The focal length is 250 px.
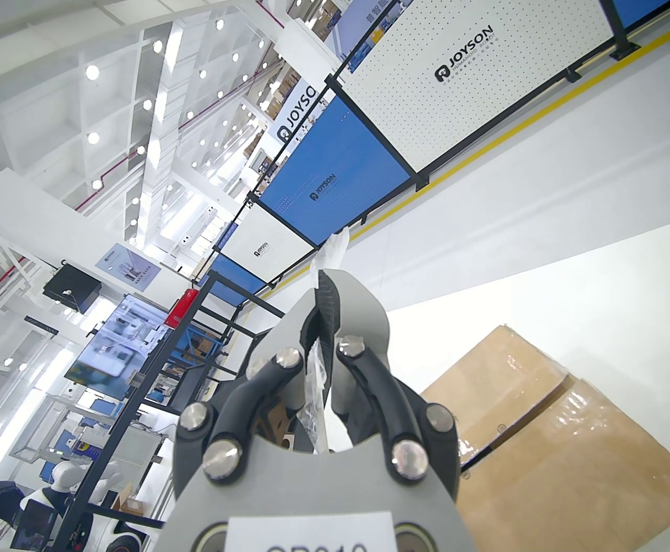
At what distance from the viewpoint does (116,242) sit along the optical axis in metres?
3.874

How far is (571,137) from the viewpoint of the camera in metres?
1.249

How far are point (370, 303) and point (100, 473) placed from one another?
793mm

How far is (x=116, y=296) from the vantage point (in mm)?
3854

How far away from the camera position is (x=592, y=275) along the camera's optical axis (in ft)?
1.348

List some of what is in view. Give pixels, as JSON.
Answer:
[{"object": "clear film strip", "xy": [333, 249]}]

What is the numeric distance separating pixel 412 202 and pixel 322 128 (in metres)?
0.991

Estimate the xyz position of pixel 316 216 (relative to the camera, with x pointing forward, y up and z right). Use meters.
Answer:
(2.739, 0.662, -0.108)

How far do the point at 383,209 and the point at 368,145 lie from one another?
62.9 cm

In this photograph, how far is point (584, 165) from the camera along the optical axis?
3.647 feet

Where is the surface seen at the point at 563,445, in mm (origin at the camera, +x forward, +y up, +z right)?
(220, -155, 225)

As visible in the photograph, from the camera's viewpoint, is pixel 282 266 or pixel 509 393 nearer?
pixel 509 393

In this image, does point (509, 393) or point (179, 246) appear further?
point (179, 246)

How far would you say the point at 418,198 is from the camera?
208.8cm

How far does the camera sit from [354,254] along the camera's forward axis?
7.940ft

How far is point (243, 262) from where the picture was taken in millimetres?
3611

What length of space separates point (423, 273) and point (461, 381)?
4.259ft

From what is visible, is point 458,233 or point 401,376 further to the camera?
point 458,233
